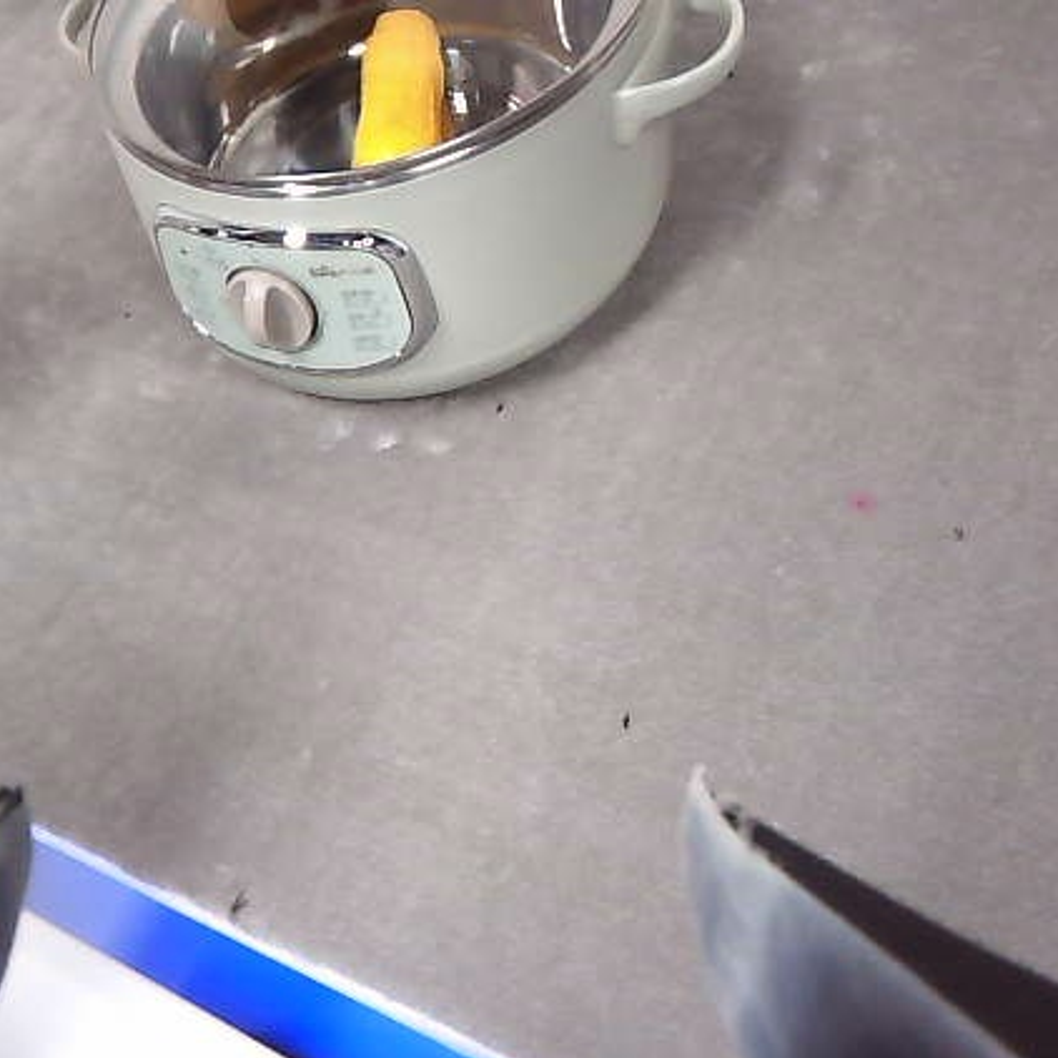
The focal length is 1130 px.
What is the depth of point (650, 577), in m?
0.456
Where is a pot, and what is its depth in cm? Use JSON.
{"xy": [414, 274], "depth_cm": 43.6}
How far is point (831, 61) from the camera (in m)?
0.578
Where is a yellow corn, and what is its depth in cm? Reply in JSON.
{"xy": [402, 63], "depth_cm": 52.9}
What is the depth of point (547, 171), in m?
0.425
